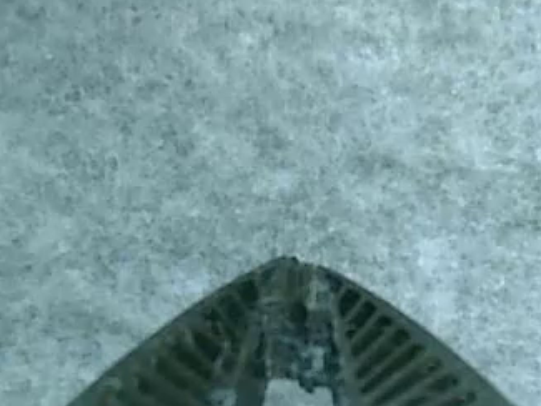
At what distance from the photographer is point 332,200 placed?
14.0 centimetres

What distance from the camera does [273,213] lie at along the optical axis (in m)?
0.141

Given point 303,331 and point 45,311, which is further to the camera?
point 45,311

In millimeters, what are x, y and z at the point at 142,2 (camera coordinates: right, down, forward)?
(-25, -39, 148)

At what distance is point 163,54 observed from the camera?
14.7 centimetres

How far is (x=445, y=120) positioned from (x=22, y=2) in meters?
0.086

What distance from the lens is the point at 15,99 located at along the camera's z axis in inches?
5.93

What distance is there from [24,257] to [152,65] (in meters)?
0.043

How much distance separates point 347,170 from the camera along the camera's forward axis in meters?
0.140

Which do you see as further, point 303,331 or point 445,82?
point 445,82

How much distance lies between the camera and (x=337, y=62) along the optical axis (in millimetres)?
142

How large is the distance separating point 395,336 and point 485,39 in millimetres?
62

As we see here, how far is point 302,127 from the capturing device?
0.142 meters

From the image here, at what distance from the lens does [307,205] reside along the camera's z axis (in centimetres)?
14.0

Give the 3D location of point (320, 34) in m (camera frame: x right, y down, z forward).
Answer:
(0.009, -0.033, 0.143)

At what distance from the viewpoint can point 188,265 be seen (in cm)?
14.3

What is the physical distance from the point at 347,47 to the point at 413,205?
3.3 cm

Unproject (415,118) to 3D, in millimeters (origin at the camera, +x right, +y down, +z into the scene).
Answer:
(27, -16, 139)
